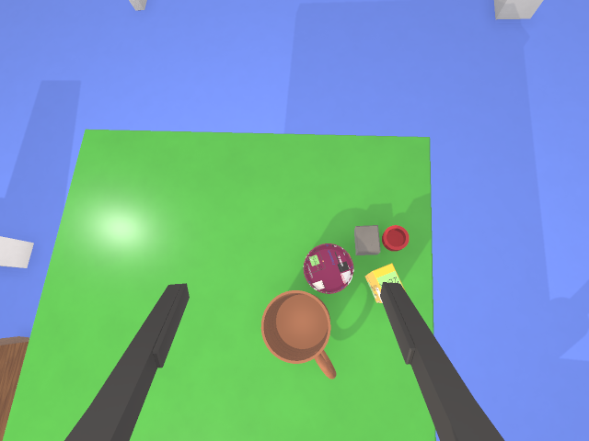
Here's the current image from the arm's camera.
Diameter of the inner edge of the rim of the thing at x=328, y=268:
0.072 m
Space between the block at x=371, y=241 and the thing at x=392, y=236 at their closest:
0.008 m
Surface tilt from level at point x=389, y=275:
0 deg
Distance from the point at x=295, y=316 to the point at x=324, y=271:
0.078 m
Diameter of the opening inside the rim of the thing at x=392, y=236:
0.028 m
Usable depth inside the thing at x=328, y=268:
0.009 m
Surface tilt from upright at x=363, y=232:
90 deg
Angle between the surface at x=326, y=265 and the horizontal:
0 deg
